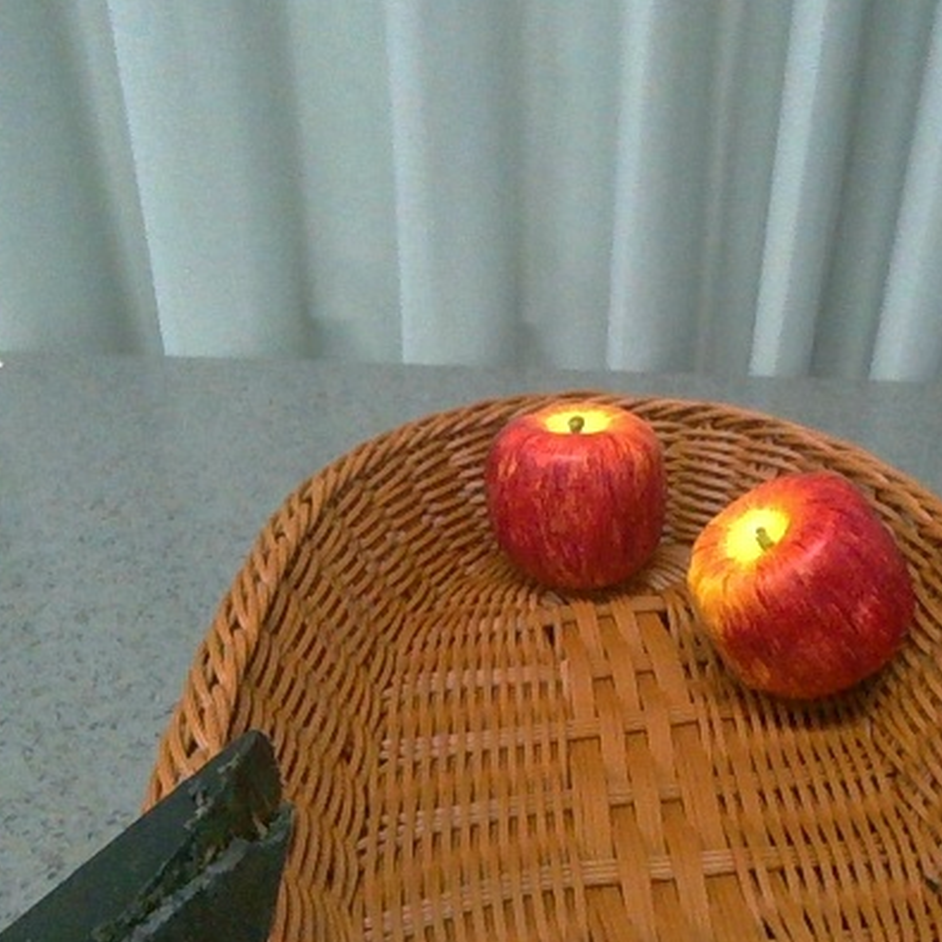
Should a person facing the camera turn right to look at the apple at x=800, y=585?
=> no
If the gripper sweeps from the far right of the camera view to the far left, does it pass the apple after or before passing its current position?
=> before
